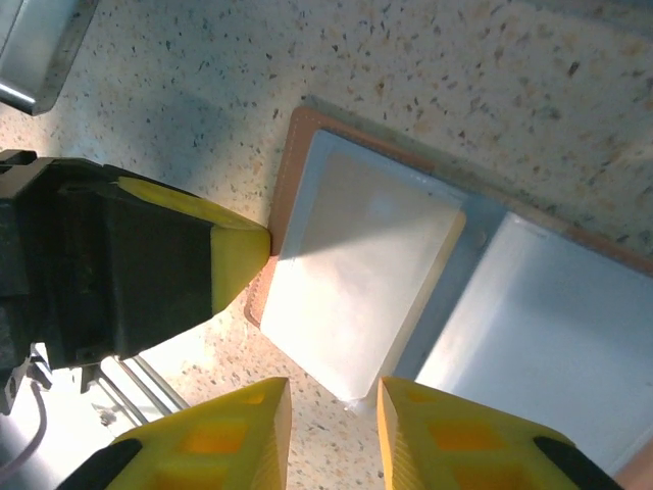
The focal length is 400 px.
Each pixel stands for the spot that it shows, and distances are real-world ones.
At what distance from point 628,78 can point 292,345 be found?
0.482 ft

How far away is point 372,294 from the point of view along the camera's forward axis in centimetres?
14.5

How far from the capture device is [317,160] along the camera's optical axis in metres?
0.15

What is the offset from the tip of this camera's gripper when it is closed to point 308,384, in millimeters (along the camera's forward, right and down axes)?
(94, -10, 29)

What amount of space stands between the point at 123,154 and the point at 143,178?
78 mm

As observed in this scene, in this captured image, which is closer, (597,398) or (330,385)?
(597,398)

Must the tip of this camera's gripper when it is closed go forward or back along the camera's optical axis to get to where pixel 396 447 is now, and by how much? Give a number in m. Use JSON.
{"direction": "back", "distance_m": 0.023}

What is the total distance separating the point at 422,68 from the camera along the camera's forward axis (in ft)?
0.42

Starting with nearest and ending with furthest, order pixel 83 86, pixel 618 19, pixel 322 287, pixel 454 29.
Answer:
pixel 618 19, pixel 454 29, pixel 322 287, pixel 83 86

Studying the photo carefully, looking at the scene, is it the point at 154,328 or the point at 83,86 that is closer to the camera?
the point at 154,328

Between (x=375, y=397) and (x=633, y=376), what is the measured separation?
0.08 metres

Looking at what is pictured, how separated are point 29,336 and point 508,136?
0.15 meters

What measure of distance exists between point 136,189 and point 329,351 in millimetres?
96

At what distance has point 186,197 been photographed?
16.3 cm

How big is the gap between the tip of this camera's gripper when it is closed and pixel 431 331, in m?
0.05

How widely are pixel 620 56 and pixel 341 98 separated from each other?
83mm

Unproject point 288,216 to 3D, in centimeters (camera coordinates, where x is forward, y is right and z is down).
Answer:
(16.9, -1.7, -1.4)

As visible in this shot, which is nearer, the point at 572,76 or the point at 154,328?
the point at 572,76

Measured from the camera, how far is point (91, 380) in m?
0.32

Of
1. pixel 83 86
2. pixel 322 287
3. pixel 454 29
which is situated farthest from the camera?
pixel 83 86

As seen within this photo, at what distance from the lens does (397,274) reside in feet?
0.45

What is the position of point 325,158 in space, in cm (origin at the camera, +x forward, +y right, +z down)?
(15.0, -0.1, -3.4)

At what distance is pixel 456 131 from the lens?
0.13 meters

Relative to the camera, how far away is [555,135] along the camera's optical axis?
0.366 feet

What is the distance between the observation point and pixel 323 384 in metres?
0.17

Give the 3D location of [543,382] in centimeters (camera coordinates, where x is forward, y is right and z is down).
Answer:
(11.8, 6.4, 4.0)

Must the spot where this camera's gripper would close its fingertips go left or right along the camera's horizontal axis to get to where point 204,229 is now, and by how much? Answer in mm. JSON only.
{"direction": "left", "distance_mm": 43}
